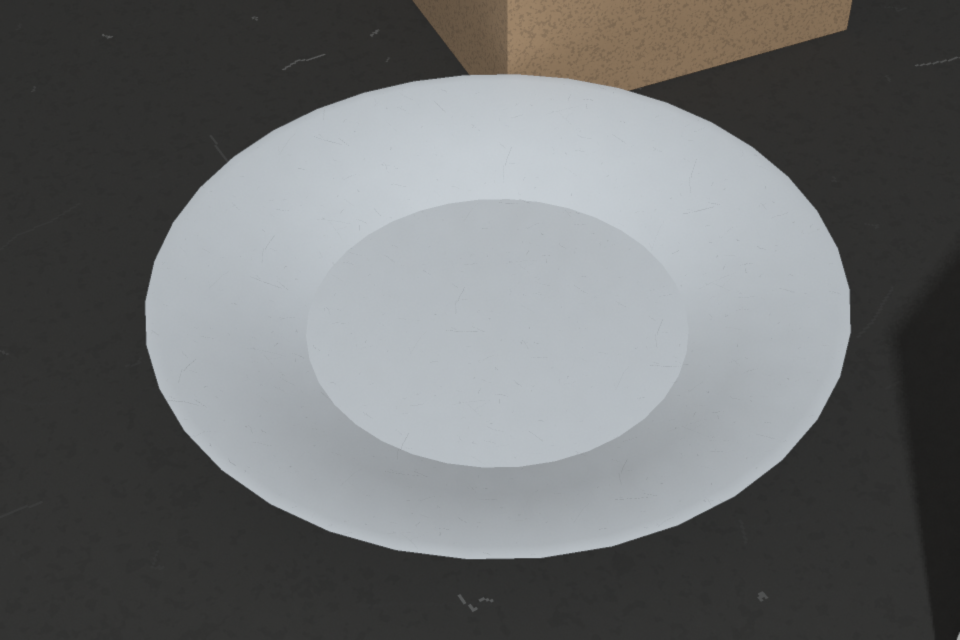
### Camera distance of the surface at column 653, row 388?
roughly 13.4 inches

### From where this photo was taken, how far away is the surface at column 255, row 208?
roughly 14.7 inches

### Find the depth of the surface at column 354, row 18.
roughly 18.2 inches

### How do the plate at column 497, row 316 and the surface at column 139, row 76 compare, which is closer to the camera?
the plate at column 497, row 316

